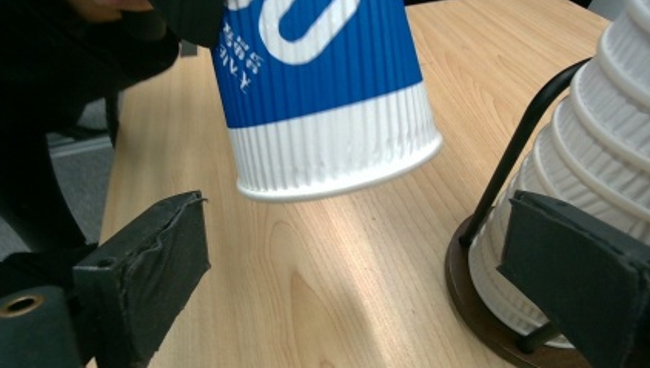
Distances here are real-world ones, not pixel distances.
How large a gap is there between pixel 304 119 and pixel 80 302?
63 mm

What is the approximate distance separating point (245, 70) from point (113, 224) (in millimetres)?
212

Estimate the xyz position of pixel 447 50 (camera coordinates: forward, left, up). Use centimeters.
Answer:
(39.3, -14.5, 15.8)

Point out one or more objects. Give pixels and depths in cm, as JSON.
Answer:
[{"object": "cup", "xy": [327, 97], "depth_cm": 9.0}]

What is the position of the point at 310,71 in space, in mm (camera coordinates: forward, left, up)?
(88, 4, 30)

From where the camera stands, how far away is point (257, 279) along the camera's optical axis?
21.4cm

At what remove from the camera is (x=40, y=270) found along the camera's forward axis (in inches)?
11.38

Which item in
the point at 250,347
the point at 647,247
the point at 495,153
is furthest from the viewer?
the point at 495,153

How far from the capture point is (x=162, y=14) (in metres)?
0.097

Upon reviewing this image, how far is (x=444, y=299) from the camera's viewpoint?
202mm

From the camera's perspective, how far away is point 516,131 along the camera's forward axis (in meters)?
0.146

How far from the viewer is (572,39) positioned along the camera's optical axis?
402mm

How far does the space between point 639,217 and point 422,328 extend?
0.123 m

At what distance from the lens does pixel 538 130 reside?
11.71 inches

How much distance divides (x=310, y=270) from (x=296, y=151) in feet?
0.455

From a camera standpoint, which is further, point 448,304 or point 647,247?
point 448,304

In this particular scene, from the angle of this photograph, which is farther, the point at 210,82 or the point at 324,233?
the point at 210,82

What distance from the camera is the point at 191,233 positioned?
3.09 inches
